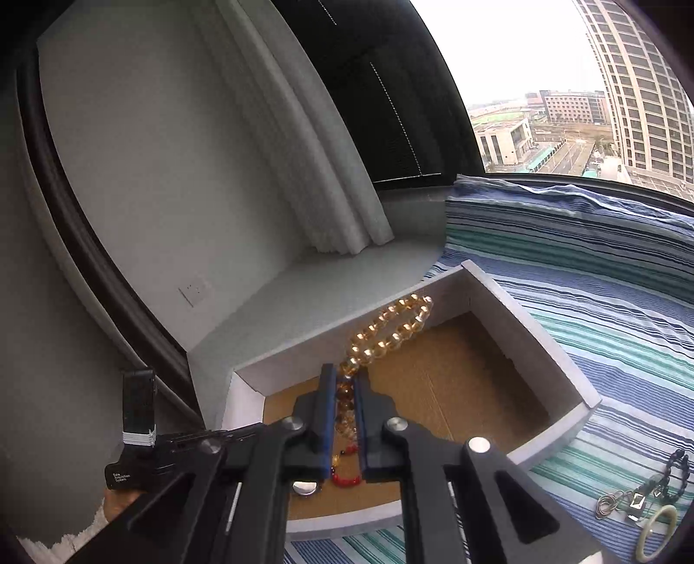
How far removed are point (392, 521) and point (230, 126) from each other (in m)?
1.110

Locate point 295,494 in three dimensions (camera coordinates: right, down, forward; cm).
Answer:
(-7.2, 29.3, 31.8)

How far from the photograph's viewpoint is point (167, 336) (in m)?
0.796

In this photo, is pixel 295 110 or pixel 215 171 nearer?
pixel 295 110

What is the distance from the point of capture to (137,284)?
0.719 m

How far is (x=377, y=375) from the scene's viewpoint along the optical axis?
1.459 ft

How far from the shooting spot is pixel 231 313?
94.5 cm

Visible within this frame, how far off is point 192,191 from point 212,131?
234 mm

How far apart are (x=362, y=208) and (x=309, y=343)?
0.483 meters

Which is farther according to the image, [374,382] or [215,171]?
[215,171]

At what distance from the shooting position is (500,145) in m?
0.522

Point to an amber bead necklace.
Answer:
(391, 330)

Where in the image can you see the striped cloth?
(607, 304)

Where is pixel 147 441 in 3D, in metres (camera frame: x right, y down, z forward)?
(-0.157, 0.115, 0.148)

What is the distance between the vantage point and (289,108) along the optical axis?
591 millimetres

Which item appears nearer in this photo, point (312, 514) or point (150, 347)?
point (312, 514)

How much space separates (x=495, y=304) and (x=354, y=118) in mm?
768

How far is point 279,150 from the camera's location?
2.456 ft

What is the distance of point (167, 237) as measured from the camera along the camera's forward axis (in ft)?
2.462
